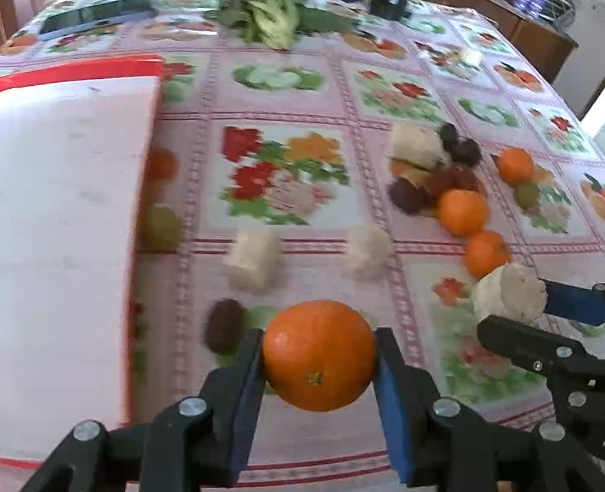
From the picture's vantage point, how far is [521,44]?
1146 mm

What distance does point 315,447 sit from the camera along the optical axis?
14.8 centimetres

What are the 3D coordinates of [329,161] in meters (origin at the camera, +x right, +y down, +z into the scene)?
(0.019, -0.061, 0.257)

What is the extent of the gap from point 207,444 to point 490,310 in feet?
0.458

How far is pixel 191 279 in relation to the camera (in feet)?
0.616

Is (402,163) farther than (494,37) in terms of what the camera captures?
No

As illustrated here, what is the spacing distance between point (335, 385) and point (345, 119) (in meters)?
0.242

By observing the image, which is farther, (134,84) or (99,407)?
(134,84)

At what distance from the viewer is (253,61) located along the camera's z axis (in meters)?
0.322

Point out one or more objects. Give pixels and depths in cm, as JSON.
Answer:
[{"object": "floral tablecloth", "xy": [298, 116], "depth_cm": 28.1}, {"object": "green grape", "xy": [161, 226], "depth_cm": 18.4}, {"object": "dark date", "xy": [225, 321], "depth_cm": 16.1}]

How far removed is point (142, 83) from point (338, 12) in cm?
34.3

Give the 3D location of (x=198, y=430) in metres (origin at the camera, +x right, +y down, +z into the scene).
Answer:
(-0.024, 0.043, 0.074)

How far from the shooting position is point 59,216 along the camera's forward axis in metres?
0.189

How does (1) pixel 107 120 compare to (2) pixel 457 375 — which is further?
(1) pixel 107 120

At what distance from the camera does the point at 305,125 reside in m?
0.275

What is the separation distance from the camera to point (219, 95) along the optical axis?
0.927ft

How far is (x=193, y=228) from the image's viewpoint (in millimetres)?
206

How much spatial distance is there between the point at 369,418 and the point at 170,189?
0.583ft
